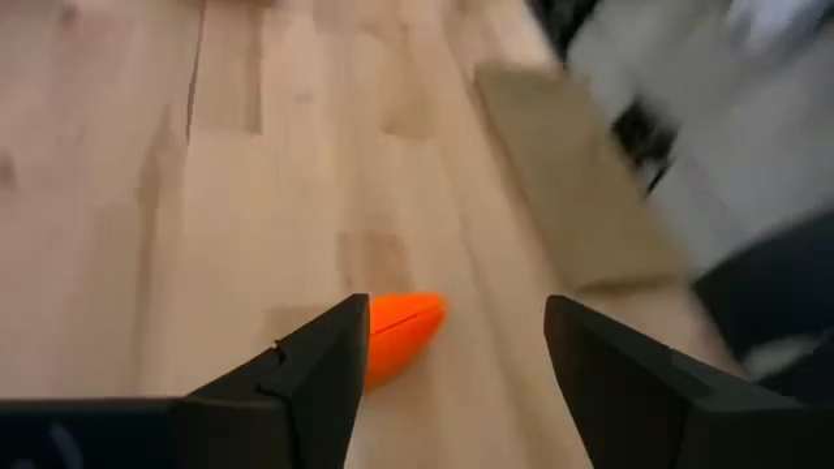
(1) Do you need to move left to be aligned with the carrot at (405,325)? Yes or no?
Solution: Yes.
(2) remaining TCP advance to the carrot at (405,325) (m)?
Solution: 0.116m.
